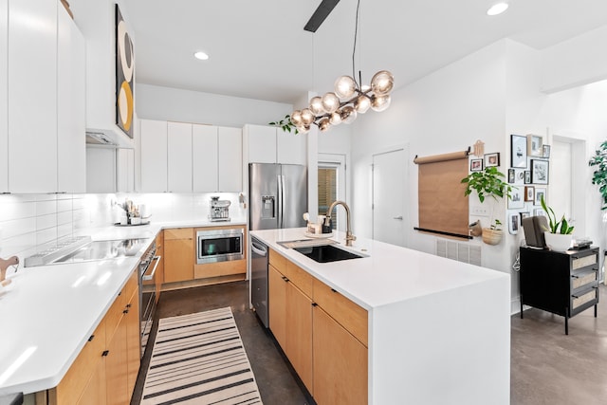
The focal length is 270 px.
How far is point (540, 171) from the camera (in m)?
3.17
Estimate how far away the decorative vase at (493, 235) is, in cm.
294.7
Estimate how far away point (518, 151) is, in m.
2.97
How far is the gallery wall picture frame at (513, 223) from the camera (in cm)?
299.0
